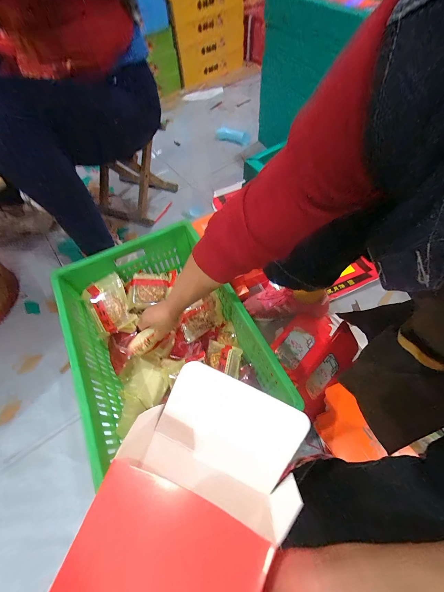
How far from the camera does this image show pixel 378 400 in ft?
1.49

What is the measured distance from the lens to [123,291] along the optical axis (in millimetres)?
581

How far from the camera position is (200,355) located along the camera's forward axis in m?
0.56

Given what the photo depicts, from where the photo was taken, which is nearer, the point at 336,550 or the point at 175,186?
the point at 336,550

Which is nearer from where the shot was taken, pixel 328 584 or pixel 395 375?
pixel 328 584

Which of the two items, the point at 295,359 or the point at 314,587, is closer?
the point at 314,587

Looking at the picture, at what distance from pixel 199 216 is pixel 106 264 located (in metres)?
0.55

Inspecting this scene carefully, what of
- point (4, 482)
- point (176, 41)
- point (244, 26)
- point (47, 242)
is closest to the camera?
point (4, 482)

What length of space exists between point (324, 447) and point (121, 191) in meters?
1.17

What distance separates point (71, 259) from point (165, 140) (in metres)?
0.74

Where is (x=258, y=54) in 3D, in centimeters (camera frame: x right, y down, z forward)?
(24.5, -164.5, 174.4)

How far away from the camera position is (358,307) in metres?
0.72

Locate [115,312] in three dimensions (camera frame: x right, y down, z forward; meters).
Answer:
(-0.254, 0.044, 0.557)

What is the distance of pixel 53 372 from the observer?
64.0 cm

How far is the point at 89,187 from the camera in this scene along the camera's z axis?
3.468ft

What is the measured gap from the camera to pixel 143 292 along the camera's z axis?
601mm

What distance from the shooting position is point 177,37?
4.517 ft

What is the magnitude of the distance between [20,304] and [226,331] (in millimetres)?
714

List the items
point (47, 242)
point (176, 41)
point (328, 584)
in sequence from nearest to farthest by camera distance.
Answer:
point (328, 584)
point (47, 242)
point (176, 41)

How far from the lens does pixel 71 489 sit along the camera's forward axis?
48.3 cm

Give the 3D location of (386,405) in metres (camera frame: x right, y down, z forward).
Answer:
(0.314, 0.211, 0.442)

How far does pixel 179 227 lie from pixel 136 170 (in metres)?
0.39
